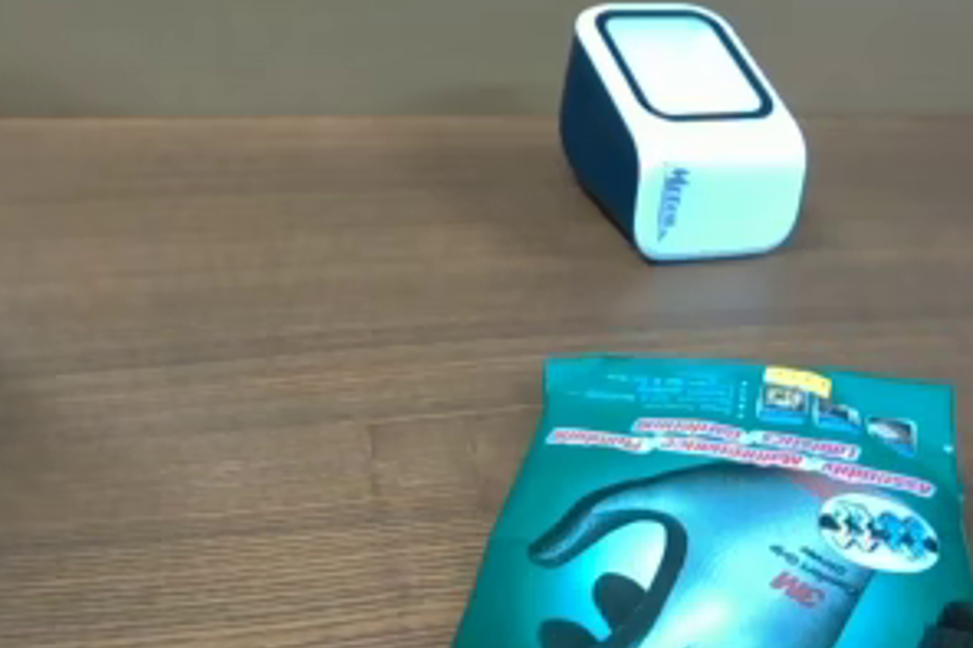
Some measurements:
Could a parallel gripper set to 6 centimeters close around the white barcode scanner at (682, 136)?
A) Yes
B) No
B
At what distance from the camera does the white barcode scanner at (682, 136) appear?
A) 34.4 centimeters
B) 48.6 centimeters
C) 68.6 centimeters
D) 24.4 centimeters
B
